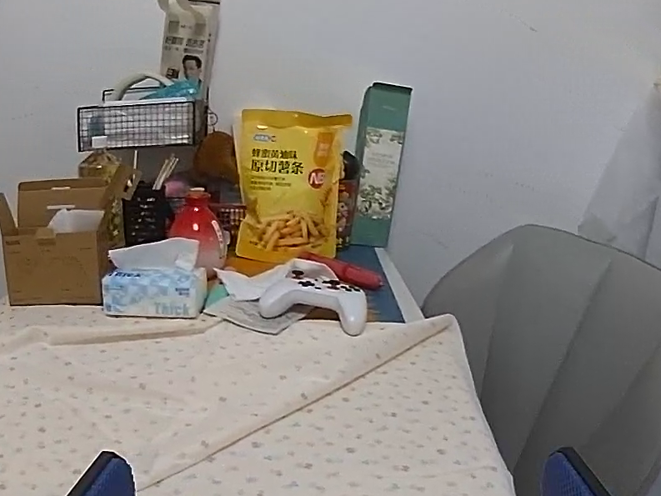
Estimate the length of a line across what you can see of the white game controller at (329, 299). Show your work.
True size ~ 14.3 cm
Edge pixels: (269, 287), (367, 307)
Size in pixels = sqrt((367 - 269)**2 + (307 - 287)**2) = 100 px
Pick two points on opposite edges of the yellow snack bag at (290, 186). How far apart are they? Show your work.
True size ~ 18.1 cm
Edge pixels: (240, 183), (337, 189)
Size in pixels = sqrt((337 - 240)**2 + (189 - 183)**2) = 97 px
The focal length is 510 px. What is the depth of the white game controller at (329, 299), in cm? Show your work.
Depth = focal length * true size / size in pixels = 510 * 14.3 / 100 = 72.9 cm
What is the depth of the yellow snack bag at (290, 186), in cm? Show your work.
Depth = focal length * true size / size in pixels = 510 * 18.1 / 97 = 95.2 cm
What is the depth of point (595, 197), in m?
1.17
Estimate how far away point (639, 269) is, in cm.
66.1
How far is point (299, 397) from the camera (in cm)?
53.4
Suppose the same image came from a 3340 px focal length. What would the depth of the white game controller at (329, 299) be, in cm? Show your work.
Depth = focal length * true size / size in pixels = 3340 * 14.3 / 100 = 477.6 cm
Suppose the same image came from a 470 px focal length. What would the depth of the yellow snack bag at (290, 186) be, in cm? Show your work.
Depth = focal length * true size / size in pixels = 470 * 18.1 / 97 = 87.7 cm
